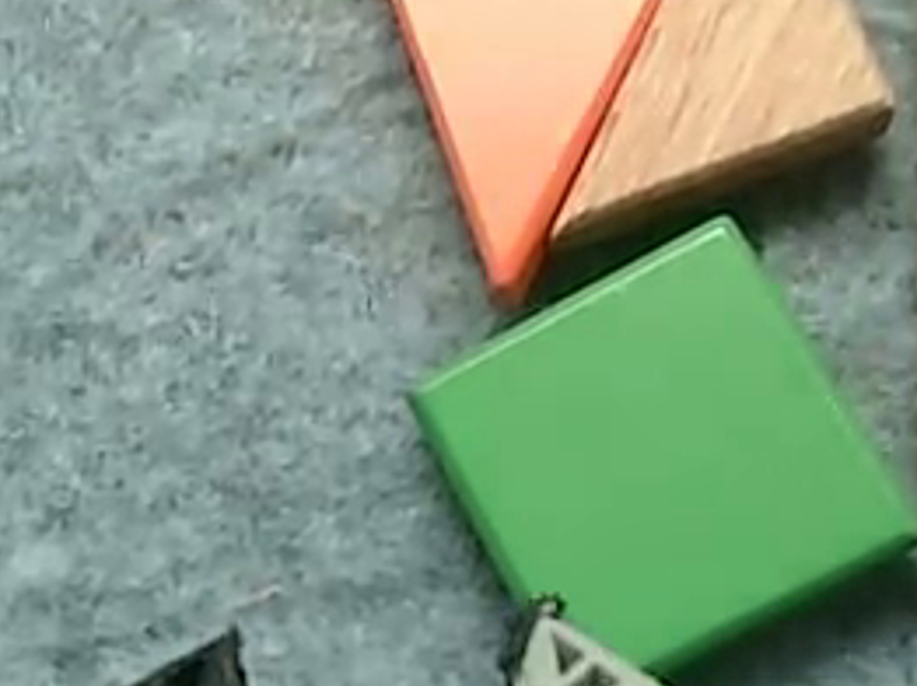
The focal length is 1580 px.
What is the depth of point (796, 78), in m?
0.15
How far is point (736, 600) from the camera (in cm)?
14.1
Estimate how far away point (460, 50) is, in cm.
15.8
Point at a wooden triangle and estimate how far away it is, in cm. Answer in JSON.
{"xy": [757, 75], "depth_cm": 15.1}
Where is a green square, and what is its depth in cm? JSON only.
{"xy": [656, 453], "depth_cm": 14.5}
